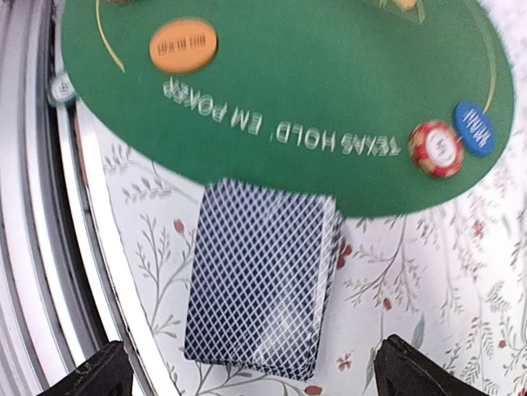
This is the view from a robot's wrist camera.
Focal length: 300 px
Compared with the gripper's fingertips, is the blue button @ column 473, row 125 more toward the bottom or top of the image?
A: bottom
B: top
B: top
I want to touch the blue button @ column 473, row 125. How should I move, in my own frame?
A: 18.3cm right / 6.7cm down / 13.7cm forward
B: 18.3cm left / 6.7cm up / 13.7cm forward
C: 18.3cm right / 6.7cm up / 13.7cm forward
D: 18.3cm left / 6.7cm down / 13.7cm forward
C: 18.3cm right / 6.7cm up / 13.7cm forward
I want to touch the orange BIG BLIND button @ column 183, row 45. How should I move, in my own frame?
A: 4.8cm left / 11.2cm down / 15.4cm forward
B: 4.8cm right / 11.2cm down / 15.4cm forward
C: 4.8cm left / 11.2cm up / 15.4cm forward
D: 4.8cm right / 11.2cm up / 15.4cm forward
C: 4.8cm left / 11.2cm up / 15.4cm forward
